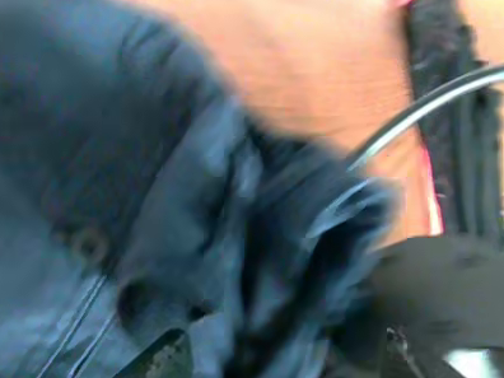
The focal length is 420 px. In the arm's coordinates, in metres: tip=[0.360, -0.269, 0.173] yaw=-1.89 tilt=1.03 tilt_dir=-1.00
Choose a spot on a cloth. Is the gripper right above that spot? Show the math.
Cloth: pixel (105, 217)
Where the gripper would land: (40, 330)
Gap right in the picture ≈ 0.023 m
Gap up in the picture ≈ 0.064 m
Picture right, in the arm's axes = (cos(yaw), sin(yaw)) = (cos(-1.89), sin(-1.89)) = (-0.314, -0.949)
Picture up, in the arm's axes = (-sin(yaw), cos(yaw)) = (0.949, -0.314)
Move = gap right · picture right + gap up · picture up = 0.023 · (-0.314, -0.949) + 0.064 · (0.949, -0.314) = (0.054, -0.042) m
New position = tip + move = (0.360, -0.269) + (0.054, -0.042) = (0.414, -0.311) m
Distance to move = √(0.054² + (-0.042)²) = 0.068 m
Lined up (within 0.02 m)? 0.068 ≥ 0.02, so no
